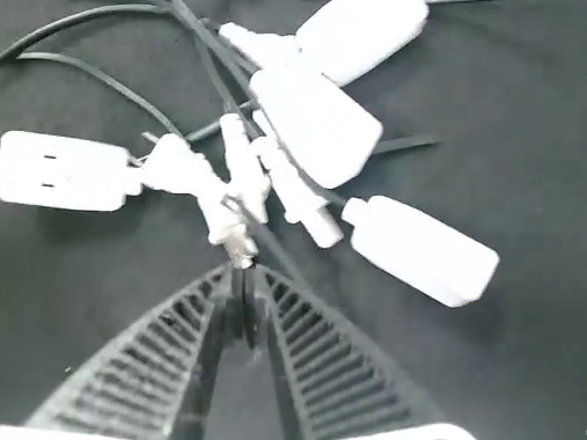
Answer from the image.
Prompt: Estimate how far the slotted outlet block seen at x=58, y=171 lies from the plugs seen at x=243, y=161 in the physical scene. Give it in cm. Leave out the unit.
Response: 7.8

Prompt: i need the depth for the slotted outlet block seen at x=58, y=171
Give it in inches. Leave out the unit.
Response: 8.6

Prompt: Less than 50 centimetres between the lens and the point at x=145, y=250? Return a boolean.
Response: true

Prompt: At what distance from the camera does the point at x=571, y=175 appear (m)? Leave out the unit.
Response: 0.222

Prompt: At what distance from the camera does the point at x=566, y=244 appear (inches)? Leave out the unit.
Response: 8.6

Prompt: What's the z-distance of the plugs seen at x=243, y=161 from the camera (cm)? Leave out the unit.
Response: 22.3

